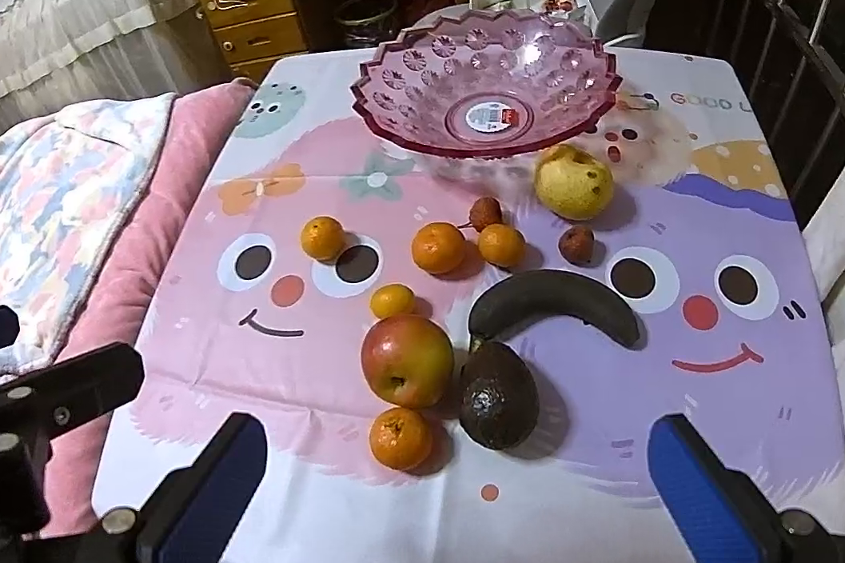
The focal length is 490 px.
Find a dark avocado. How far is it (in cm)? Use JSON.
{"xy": [498, 394], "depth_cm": 31.5}
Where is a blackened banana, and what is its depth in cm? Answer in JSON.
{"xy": [556, 306], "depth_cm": 37.9}
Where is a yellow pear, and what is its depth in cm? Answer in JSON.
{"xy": [574, 182], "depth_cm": 39.5}
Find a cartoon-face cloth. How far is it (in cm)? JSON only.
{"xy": [696, 369], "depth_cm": 35.1}
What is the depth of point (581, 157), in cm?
41.3
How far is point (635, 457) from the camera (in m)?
0.32
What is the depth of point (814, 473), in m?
0.29
